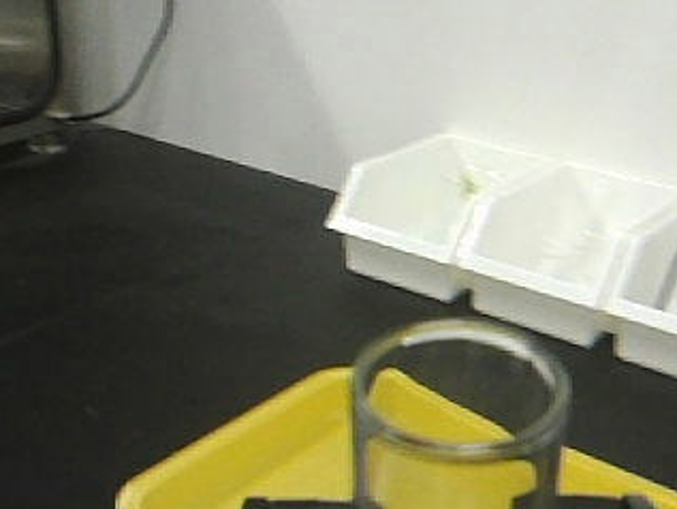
Q1. Who's farther from the camera here, the surface at [208, 488] or the surface at [541, 507]?
A1. surface at [208, 488]

Q2. Who's farther from the camera here, the surface at [45, 437] or the surface at [400, 242]?
A2. surface at [400, 242]

Q3. Who's farther from the camera here, the surface at [513, 287] or the surface at [423, 232]?
A3. surface at [423, 232]

